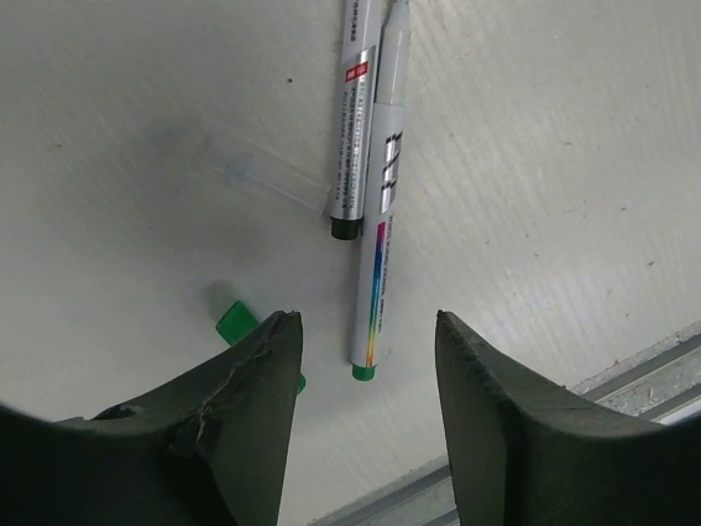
> Out of the point at 465,517 and the point at 482,202, which is closer in?
The point at 465,517.
> I need to know if the point at 345,14 is closer than 5.8 cm to the camera. True or false?
False.
> the point at 449,384 vs the point at 610,130, which is further away
The point at 610,130.
